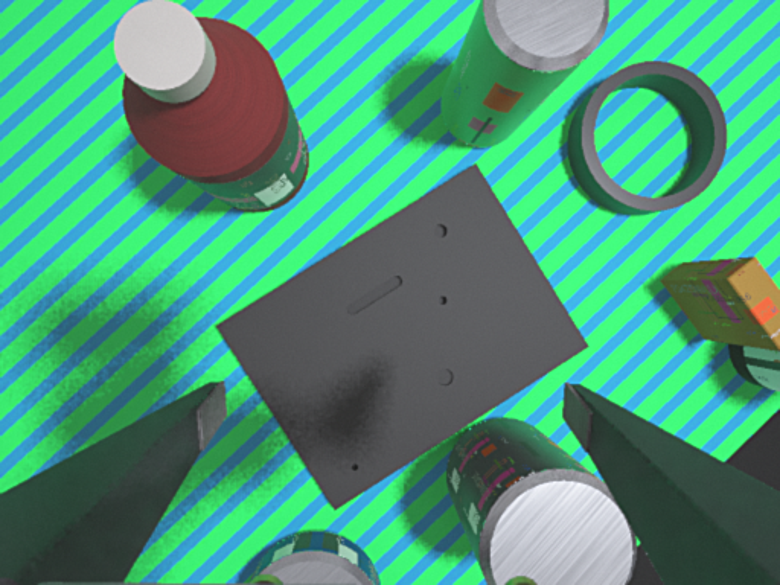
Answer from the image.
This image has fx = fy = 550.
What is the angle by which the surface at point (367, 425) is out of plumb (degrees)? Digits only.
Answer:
90
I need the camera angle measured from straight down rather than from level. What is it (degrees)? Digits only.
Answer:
3
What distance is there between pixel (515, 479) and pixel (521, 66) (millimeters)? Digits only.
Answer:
183
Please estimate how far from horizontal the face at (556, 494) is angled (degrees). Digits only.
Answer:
0
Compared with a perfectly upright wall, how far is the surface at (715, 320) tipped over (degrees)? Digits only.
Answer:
0
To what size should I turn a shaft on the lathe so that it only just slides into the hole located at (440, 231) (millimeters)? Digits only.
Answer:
9
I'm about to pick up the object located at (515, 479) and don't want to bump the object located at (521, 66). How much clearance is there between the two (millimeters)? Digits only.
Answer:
174
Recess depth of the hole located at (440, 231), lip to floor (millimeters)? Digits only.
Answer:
6
